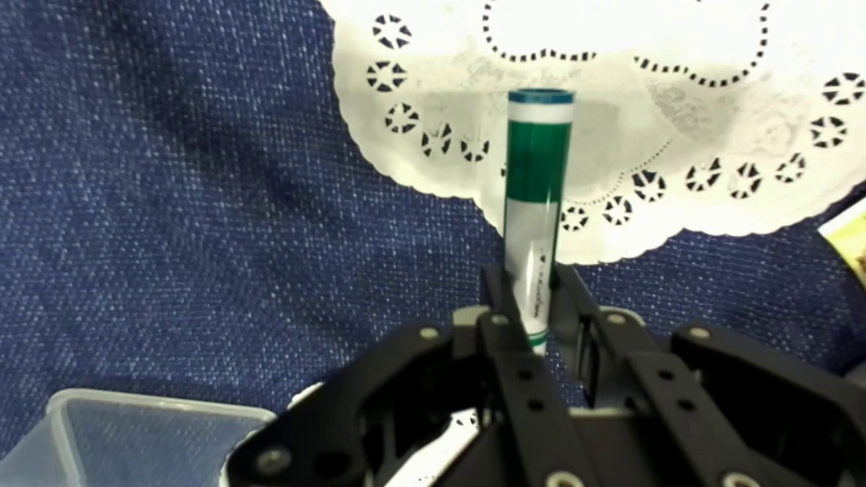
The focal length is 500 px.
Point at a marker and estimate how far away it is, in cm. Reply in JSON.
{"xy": [539, 107], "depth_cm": 14.1}
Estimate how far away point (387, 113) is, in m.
0.20
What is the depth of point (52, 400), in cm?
27.0
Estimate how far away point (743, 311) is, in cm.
22.3
